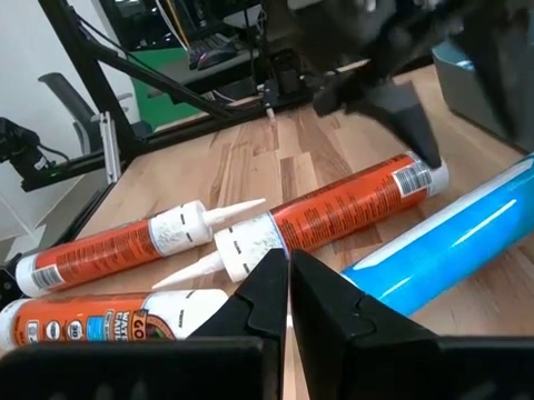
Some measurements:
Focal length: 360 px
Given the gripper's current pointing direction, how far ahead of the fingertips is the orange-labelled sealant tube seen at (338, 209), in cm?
About 20.3 cm.
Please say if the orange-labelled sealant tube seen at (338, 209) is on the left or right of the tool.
Right.
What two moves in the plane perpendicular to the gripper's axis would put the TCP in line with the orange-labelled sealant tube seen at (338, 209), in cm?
Right: 6.1 cm; down: 6.4 cm.
